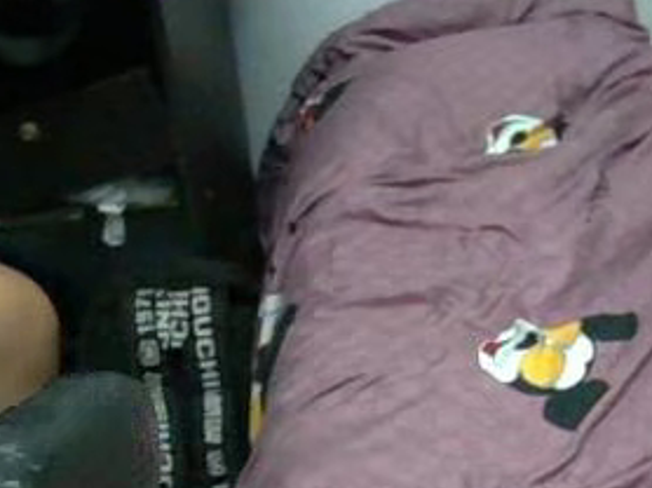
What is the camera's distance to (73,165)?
1094mm

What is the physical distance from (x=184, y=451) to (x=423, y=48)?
0.585m

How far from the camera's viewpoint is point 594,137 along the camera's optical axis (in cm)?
107.0

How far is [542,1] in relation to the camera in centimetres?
129.5

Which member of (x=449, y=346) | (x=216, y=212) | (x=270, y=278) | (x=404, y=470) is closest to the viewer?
(x=404, y=470)

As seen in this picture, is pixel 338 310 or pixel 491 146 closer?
pixel 338 310

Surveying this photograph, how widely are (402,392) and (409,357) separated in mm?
46

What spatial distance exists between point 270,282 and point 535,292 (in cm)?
31.1

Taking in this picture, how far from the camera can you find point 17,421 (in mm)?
81

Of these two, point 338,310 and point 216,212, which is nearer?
point 338,310

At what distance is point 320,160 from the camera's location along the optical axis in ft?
3.627

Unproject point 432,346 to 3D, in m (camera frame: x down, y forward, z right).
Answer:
(0.083, 0.769, 0.087)

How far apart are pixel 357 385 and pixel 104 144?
485 millimetres

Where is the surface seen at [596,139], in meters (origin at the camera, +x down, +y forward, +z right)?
(-0.115, 1.063, 0.302)

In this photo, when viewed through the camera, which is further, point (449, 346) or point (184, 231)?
point (184, 231)

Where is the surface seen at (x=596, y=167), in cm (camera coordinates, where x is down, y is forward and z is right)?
(-8.0, 100.3, 28.5)

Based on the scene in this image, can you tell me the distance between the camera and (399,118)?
111.9 centimetres

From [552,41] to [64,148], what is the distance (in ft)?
1.998

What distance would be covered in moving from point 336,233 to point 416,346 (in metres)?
0.213

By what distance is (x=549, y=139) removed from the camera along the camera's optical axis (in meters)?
1.105

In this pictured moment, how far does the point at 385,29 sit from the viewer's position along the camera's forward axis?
4.234ft

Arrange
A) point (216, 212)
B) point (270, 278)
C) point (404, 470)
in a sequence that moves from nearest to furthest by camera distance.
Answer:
point (404, 470)
point (270, 278)
point (216, 212)

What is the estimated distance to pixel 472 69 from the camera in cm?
119.5
